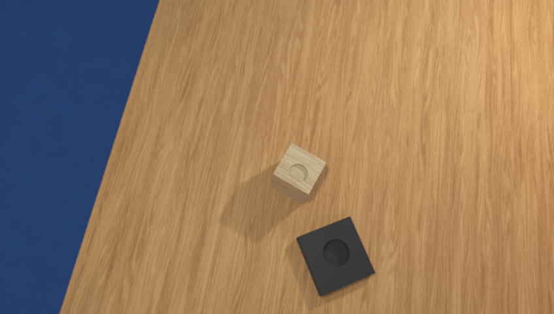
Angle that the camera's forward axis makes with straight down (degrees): 19
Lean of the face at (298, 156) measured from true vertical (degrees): 90
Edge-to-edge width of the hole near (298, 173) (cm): 3.3
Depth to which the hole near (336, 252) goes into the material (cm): 2.0
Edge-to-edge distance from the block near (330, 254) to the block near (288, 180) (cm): 5.3
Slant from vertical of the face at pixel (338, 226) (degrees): 90
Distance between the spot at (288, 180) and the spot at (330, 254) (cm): 16.1
